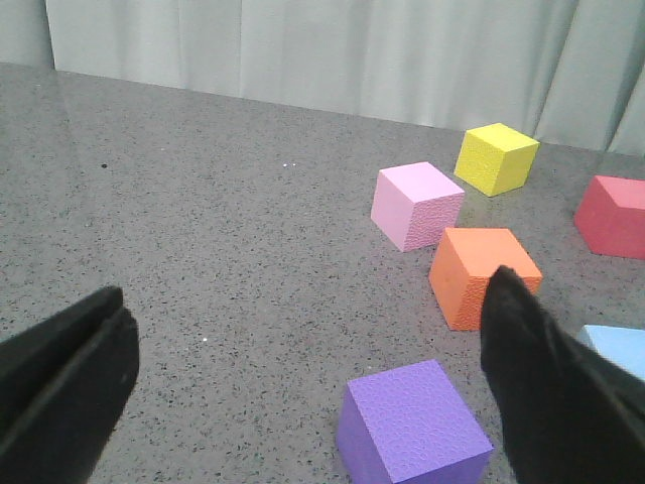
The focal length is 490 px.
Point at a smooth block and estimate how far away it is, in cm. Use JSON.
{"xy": [408, 431], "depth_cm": 26.3}
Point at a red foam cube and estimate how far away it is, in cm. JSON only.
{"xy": [610, 216], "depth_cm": 49.2}
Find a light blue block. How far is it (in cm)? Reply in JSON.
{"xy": [619, 345], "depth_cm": 33.0}
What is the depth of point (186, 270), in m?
0.432
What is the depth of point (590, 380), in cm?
7.2
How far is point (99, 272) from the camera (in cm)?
41.9
